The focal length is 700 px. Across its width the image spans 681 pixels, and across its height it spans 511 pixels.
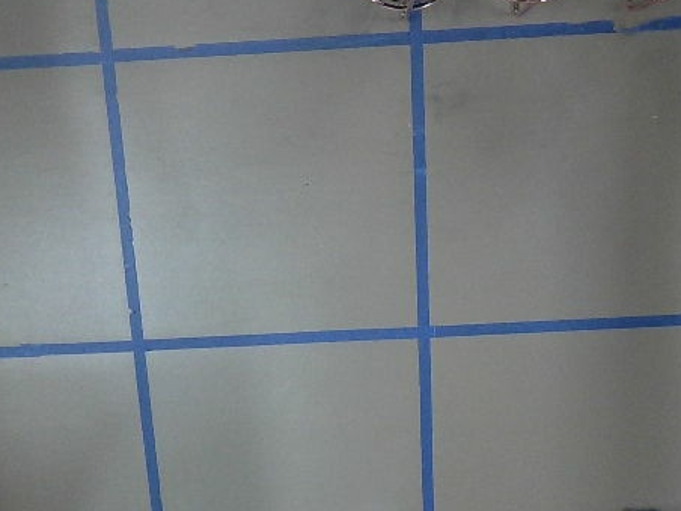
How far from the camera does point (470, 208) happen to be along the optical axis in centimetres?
56.6

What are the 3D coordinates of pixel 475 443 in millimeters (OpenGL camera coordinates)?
(118, -164, -602)

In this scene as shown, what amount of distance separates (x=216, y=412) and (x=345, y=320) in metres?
0.141

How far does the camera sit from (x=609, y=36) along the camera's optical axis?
537mm

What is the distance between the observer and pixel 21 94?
0.564 metres

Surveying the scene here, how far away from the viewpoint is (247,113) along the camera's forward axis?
22.03 inches

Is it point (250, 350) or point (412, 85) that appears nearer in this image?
point (412, 85)

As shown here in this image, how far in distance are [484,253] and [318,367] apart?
0.170 m

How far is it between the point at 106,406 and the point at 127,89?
27.0 centimetres

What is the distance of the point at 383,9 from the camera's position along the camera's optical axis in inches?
21.28

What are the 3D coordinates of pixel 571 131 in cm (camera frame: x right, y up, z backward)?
(18.4, 9.8, -55.1)

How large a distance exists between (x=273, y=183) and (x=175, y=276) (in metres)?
0.115

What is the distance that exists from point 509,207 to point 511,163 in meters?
0.035

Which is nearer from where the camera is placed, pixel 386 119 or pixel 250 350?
pixel 386 119

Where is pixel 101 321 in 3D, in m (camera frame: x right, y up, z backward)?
(-0.203, -0.056, -0.596)

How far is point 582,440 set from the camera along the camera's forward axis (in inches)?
23.53

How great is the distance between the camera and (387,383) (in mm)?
596

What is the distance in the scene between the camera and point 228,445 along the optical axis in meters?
0.612

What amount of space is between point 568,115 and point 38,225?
0.441 meters

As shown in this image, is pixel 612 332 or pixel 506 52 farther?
pixel 612 332

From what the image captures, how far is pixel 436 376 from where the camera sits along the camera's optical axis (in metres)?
0.593
